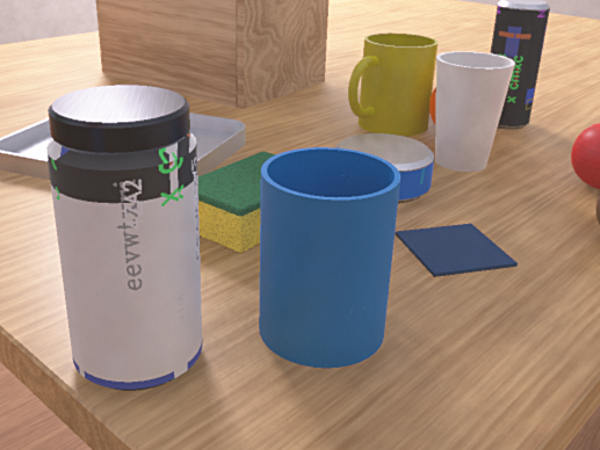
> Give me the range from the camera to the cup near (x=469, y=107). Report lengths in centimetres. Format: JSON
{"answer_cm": 60.5}
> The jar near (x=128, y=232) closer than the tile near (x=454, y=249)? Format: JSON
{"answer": true}
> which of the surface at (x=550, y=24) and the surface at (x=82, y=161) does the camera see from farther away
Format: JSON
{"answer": "surface at (x=550, y=24)"}
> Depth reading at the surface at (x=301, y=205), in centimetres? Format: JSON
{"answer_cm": 33.3}
